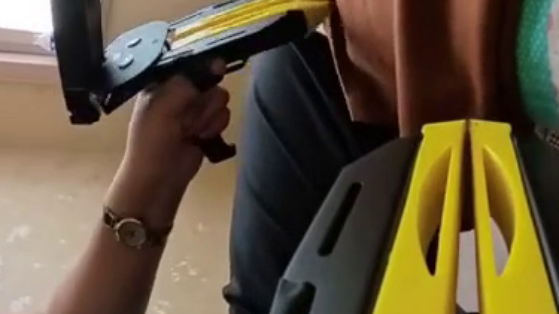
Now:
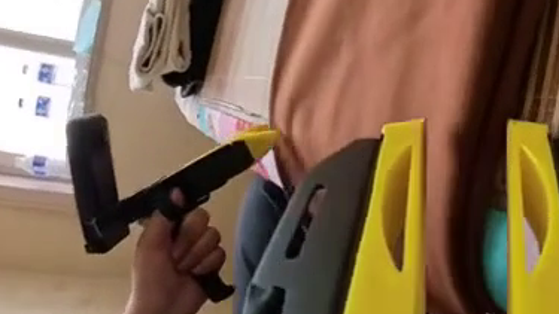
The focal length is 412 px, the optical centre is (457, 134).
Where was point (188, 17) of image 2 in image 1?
out of view
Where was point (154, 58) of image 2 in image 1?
out of view
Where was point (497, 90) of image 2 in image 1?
out of view
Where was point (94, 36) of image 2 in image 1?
out of view
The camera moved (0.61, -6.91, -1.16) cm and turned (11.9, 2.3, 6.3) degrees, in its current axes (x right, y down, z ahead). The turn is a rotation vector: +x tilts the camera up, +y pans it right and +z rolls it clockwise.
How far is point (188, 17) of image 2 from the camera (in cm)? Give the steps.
In image 1: out of view, so can't triangulate
Depth ≈ 68.0 cm
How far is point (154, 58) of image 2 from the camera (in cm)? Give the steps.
In image 1: out of view, so can't triangulate
Depth ≈ 63.7 cm
